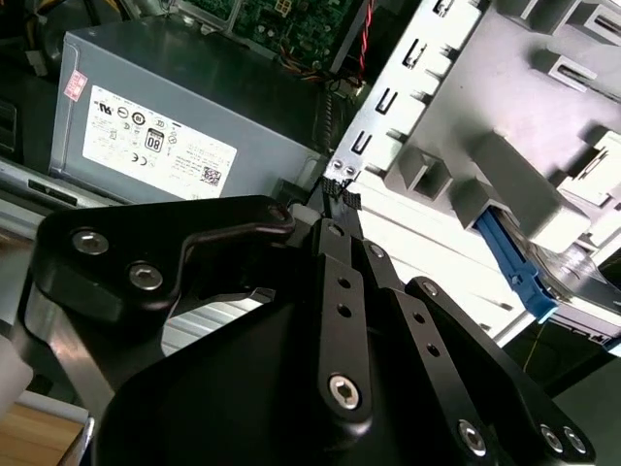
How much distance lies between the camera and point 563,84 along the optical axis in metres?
0.32

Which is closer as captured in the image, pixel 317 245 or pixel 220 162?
pixel 317 245

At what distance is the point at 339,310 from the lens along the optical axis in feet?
0.28

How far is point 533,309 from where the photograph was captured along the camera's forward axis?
25.3 centimetres

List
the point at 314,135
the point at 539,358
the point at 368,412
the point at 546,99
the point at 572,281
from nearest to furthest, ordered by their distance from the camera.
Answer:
1. the point at 368,412
2. the point at 314,135
3. the point at 572,281
4. the point at 546,99
5. the point at 539,358

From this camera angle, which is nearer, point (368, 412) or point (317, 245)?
point (368, 412)

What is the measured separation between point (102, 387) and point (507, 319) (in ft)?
1.65

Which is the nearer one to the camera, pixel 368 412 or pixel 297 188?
pixel 368 412

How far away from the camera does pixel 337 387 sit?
0.211 feet

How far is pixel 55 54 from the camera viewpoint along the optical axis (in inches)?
12.68

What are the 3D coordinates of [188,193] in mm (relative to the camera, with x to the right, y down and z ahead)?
(-69, -21, 220)

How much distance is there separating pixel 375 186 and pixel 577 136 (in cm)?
18.4

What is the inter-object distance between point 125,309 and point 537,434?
0.08m

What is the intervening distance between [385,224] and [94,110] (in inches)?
11.45

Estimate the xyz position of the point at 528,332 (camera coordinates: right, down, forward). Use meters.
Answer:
(0.881, 0.407, 1.528)

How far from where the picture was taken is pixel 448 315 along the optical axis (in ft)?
0.35

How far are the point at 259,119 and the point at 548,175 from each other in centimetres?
29.8

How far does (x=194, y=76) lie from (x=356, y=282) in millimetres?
163

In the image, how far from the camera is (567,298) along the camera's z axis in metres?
0.26

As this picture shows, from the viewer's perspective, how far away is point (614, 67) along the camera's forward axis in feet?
1.00

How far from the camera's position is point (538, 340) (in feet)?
5.08

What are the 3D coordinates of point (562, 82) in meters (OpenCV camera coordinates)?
(0.196, -0.116, 0.294)

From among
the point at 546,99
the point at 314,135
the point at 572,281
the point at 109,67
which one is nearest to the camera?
the point at 109,67
